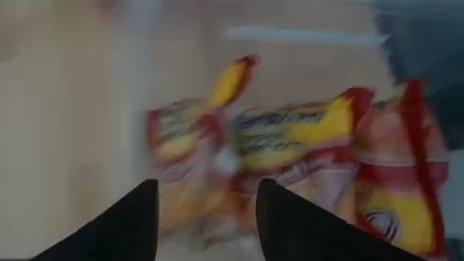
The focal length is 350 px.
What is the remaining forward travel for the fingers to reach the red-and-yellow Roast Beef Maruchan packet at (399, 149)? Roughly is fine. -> Approx. 108 millimeters
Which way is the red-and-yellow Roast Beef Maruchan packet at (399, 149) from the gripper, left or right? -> Right
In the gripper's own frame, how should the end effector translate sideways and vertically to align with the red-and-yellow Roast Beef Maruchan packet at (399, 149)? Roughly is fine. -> Right 130 millimeters and down 26 millimeters
